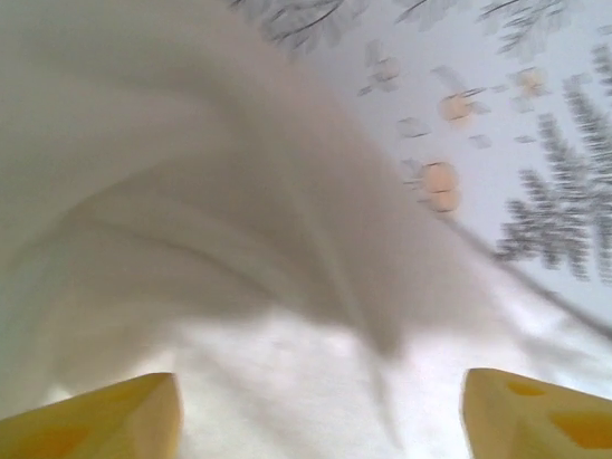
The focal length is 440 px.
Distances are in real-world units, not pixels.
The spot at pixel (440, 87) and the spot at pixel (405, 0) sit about three centimetres from each other.
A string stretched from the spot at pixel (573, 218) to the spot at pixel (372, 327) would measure nine centimetres.
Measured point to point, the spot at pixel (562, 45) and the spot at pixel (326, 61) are nine centimetres apart.
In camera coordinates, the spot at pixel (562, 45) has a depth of fifteen centimetres.
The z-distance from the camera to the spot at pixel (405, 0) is fourteen centimetres.
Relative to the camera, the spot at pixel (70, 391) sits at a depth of eleven centimetres.
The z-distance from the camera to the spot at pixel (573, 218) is fifteen centimetres.
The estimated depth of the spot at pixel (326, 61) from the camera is thirteen centimetres.
